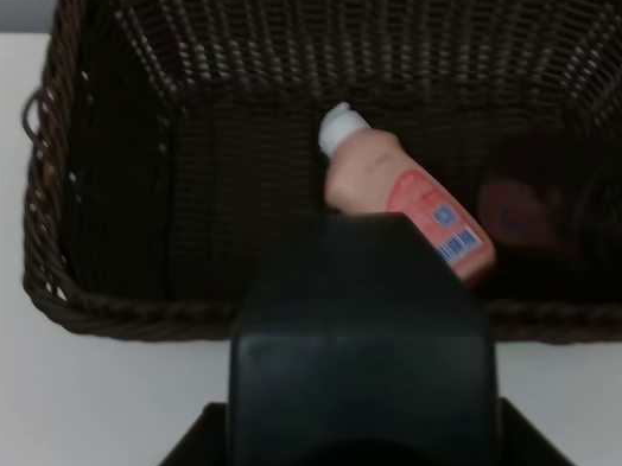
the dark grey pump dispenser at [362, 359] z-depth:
9 cm
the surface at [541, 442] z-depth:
9 cm
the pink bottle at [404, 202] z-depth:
34 cm
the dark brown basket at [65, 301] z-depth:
28 cm
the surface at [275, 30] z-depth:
39 cm
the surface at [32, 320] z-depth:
35 cm
